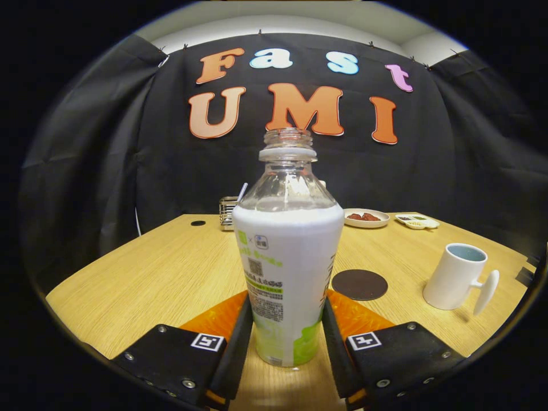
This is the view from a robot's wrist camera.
Point (170, 286) further away than point (365, 154)?
(A) Yes
(B) No
B
Estimate the distance that separates point (273, 97) and point (257, 84).
(A) 56 mm
(B) 172 mm
(C) 118 mm
(D) 81 mm
C
Which object, point (423, 216) or point (257, 84), has more distance to the camera?
(A) point (257, 84)
(B) point (423, 216)
A
